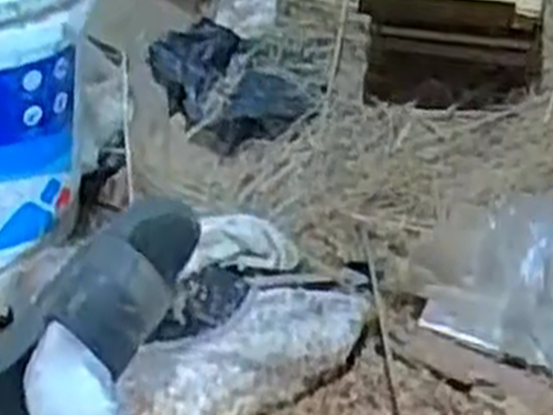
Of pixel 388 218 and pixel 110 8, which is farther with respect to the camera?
pixel 110 8

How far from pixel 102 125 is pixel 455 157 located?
0.429 m

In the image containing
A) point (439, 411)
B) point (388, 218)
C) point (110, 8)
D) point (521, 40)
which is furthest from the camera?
point (110, 8)

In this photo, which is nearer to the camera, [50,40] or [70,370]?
[70,370]

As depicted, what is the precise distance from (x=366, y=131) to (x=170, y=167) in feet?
0.814

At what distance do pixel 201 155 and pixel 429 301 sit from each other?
1.262 ft

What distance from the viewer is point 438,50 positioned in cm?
133.8

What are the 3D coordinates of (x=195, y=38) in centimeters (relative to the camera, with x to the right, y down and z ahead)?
(-10.4, -21.7, 136.4)

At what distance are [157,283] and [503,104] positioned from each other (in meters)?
0.683

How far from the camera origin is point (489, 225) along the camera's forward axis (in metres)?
1.054

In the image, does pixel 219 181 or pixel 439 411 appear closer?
pixel 439 411

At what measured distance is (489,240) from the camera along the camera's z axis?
1054mm

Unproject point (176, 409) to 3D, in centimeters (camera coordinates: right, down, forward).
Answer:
(-8.8, 17.9, 97.1)

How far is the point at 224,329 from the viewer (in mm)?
1017

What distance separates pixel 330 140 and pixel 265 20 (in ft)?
0.881

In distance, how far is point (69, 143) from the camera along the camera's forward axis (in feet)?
3.718

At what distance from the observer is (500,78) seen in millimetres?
1395

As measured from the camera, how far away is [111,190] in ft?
4.248

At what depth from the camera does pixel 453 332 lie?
3.504ft

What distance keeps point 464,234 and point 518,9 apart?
0.378 m

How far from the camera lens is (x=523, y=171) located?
1.278m

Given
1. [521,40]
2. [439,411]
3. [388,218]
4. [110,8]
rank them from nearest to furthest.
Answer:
[439,411]
[388,218]
[521,40]
[110,8]

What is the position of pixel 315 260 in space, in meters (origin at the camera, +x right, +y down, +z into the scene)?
(0.041, 0.056, 1.130)
